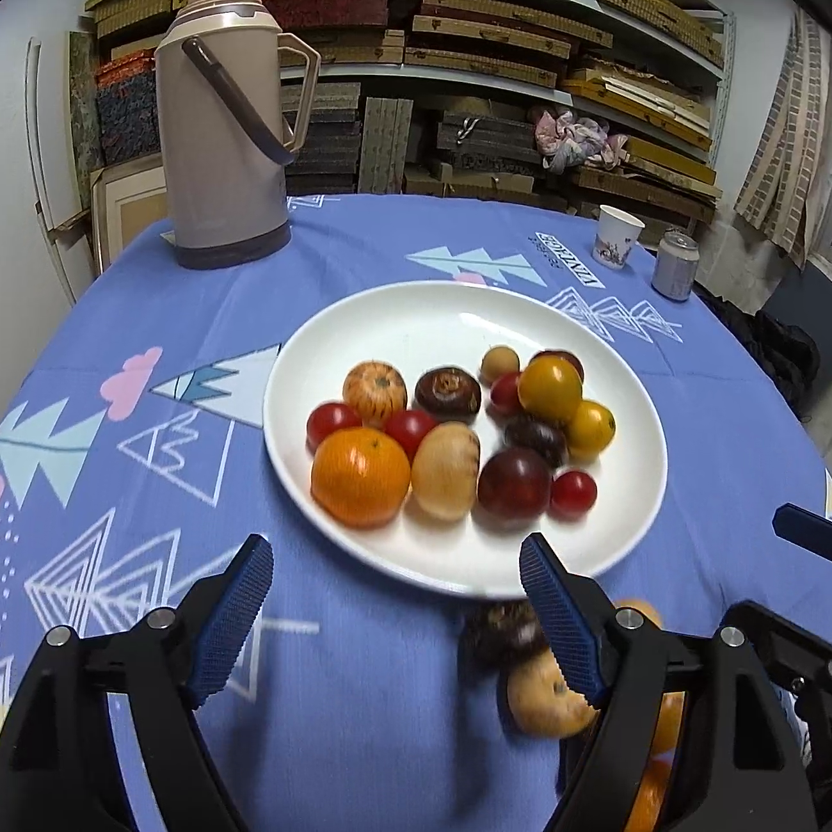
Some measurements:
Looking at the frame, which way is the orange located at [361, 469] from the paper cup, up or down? Down
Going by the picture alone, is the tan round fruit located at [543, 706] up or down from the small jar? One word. Down
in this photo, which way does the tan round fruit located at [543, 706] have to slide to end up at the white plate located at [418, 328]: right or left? Left
